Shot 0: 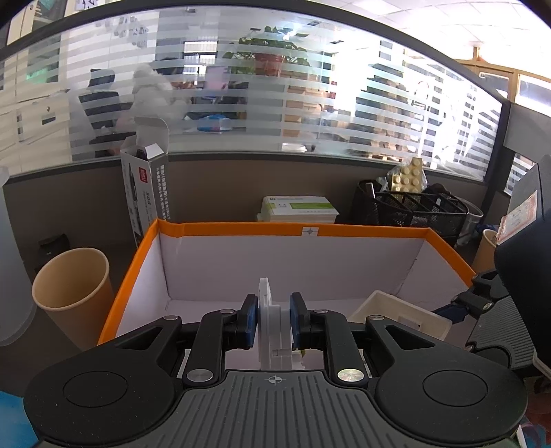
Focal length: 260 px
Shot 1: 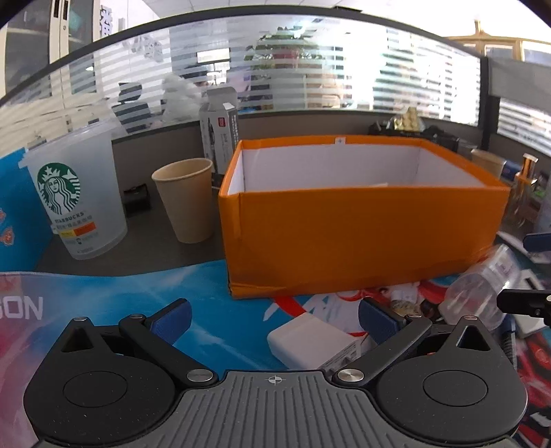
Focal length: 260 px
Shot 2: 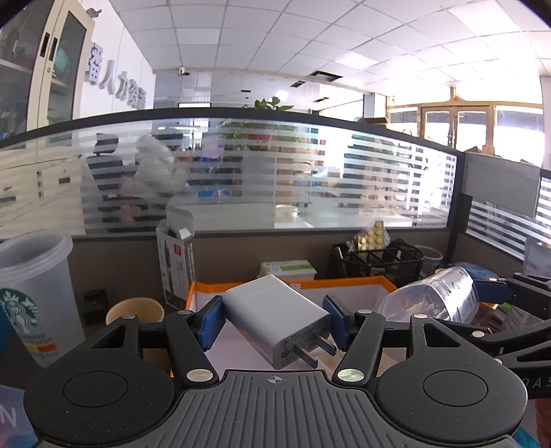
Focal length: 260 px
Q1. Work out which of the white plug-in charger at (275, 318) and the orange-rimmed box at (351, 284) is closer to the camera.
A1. the white plug-in charger

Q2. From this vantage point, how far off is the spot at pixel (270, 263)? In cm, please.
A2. about 48.5 cm

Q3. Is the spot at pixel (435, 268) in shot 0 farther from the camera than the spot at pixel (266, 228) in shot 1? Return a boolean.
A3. true

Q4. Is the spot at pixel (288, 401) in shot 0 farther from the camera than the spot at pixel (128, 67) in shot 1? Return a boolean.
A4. false

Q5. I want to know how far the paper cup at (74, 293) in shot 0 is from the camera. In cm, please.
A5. about 18.3 cm

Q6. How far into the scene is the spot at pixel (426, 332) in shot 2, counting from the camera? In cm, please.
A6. about 7.9 cm

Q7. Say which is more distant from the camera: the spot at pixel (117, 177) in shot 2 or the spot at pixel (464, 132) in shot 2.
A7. the spot at pixel (464, 132) in shot 2

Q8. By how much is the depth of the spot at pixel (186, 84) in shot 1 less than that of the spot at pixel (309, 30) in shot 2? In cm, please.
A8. 199.8 cm

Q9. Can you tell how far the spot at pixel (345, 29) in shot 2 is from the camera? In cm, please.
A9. about 223.5 cm

